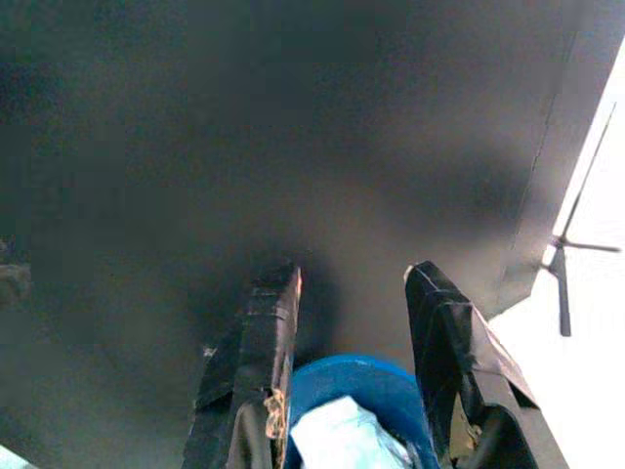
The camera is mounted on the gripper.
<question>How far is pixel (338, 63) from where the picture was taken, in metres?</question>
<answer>Around 0.337 m.</answer>
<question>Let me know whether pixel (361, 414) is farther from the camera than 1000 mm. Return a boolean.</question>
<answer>False</answer>
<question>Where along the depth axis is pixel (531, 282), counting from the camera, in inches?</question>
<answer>Around 36.1 in.</answer>
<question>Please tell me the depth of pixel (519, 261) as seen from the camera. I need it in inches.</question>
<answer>Around 32.1 in.</answer>
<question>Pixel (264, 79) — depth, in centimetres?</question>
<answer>Around 31.0 cm.</answer>
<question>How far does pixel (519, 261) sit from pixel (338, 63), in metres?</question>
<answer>Around 0.660 m.</answer>
